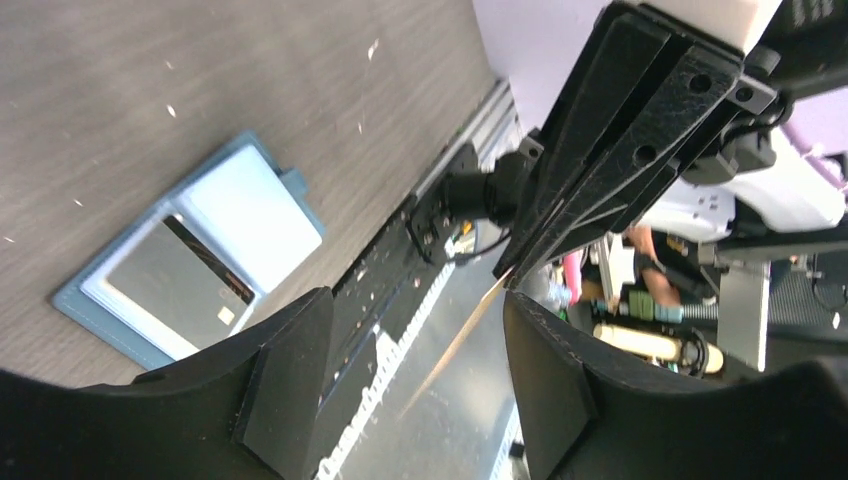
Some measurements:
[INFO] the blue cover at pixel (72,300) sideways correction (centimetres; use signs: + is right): -18.5
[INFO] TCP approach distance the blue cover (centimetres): 4.1
